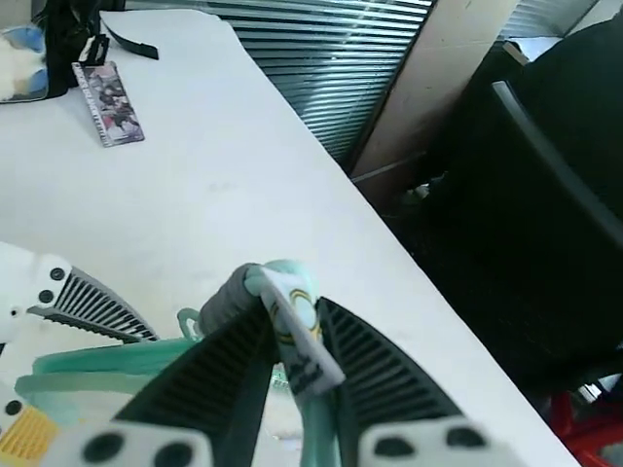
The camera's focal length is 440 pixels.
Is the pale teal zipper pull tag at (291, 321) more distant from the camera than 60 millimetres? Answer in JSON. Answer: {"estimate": true}
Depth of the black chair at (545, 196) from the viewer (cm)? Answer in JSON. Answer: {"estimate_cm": 55.8}
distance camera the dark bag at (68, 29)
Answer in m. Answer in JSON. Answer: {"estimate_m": 0.459}
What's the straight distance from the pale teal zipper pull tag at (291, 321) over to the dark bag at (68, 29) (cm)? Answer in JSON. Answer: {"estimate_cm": 49.2}
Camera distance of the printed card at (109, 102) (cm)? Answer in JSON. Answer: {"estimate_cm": 50.1}
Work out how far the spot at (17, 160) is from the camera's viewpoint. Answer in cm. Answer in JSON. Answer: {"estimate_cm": 43.9}
